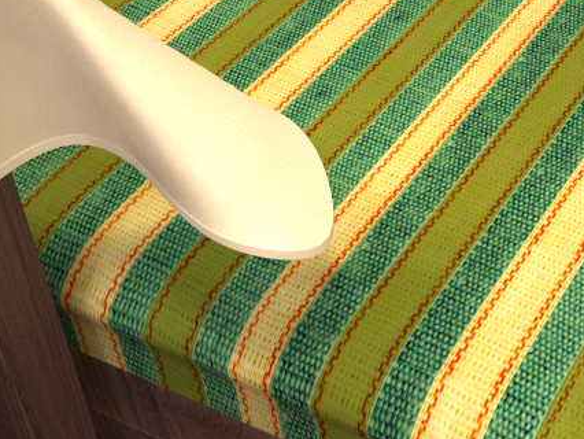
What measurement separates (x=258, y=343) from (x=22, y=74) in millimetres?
307

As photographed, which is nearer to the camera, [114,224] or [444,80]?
[114,224]

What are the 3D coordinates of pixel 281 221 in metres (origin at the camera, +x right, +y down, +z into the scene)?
(-0.01, 0.00, 0.95)

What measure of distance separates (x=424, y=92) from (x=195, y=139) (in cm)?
44

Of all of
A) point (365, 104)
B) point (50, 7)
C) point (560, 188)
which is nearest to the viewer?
point (50, 7)

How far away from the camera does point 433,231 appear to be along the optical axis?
44.6 inches

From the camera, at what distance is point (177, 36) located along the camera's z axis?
1428 millimetres

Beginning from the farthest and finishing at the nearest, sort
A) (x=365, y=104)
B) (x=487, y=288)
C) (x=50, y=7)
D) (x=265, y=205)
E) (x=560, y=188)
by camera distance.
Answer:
1. (x=365, y=104)
2. (x=560, y=188)
3. (x=487, y=288)
4. (x=265, y=205)
5. (x=50, y=7)

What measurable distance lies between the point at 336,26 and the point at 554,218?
1.35 ft

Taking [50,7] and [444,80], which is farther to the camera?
[444,80]

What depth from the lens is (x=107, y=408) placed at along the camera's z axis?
1.28 meters

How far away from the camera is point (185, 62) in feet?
3.08

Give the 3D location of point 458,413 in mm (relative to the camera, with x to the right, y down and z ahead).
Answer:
(136, 159, 990)

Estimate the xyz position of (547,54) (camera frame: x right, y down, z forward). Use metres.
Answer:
(0.28, -0.18, 1.33)

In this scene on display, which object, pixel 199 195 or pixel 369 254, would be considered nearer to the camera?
pixel 199 195

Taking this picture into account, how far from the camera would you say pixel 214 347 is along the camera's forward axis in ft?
3.60

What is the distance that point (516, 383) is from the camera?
99cm

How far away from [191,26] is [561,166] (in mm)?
494

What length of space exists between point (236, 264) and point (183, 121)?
10.0 inches

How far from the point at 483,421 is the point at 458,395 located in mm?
31

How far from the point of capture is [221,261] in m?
1.14

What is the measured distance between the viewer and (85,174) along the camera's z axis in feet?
4.12

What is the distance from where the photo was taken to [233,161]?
93 centimetres
